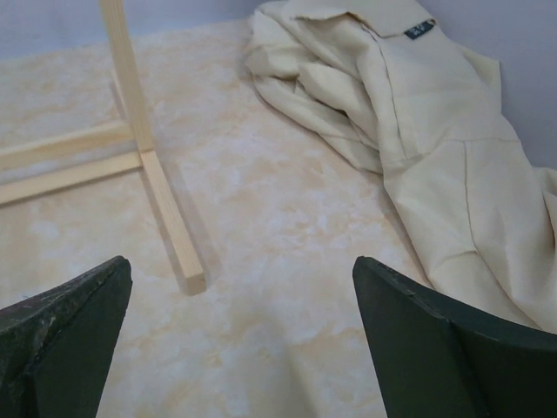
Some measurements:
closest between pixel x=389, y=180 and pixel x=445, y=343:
pixel x=445, y=343
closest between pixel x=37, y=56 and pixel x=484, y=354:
pixel x=484, y=354
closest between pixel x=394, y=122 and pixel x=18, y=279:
pixel x=18, y=279
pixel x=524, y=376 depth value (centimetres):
6
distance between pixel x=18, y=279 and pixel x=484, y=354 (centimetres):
27
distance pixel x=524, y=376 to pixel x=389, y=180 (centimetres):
25
